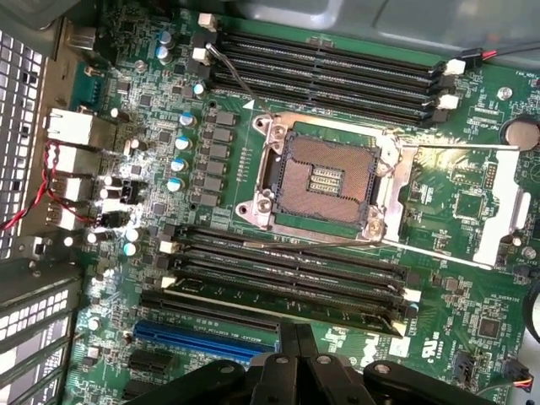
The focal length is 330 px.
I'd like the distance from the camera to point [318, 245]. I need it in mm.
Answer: Looks like 212 mm.
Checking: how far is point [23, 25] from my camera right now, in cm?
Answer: Its depth is about 16 cm.
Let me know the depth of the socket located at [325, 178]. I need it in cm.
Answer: Around 21 cm.
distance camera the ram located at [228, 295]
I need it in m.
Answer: The camera is 0.19 m from the ram located at [228, 295].
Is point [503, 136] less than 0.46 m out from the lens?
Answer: yes
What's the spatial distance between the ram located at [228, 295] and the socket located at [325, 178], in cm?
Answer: Approximately 9 cm.
